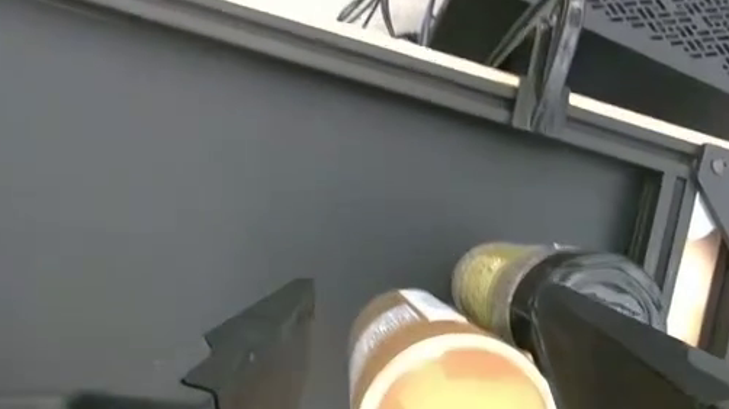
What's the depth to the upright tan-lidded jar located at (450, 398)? Around 12.6 cm.
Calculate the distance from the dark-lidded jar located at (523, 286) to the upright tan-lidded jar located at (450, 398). Around 4.4 cm.
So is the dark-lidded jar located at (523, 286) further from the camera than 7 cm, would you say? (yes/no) Yes.
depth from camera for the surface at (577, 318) Around 8.4 cm.
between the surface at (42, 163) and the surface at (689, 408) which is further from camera The surface at (42, 163).
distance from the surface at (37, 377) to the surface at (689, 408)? Around 26.7 cm.
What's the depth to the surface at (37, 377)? Around 22.8 cm.
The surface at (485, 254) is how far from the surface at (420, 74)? Around 9.1 cm.
